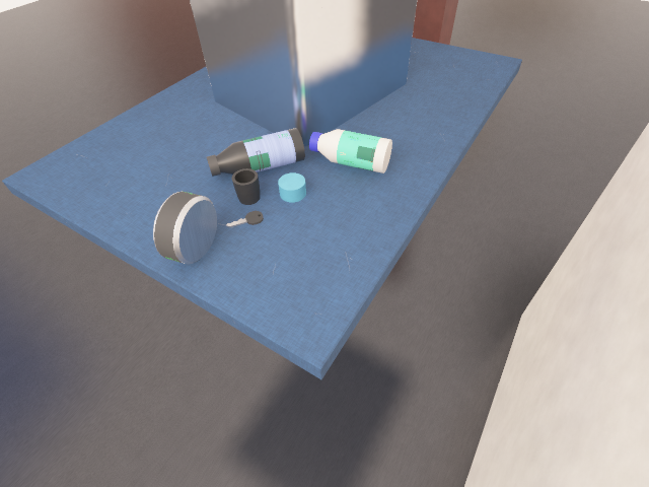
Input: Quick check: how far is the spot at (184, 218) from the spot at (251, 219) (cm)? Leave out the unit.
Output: 12
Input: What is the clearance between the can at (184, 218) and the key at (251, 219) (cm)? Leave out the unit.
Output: 2
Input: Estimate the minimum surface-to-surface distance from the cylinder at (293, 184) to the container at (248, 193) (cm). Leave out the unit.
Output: 3
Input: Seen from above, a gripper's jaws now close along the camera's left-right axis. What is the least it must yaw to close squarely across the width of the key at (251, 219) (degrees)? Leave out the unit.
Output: 70
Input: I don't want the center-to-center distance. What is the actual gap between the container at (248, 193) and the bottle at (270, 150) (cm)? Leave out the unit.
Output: 2
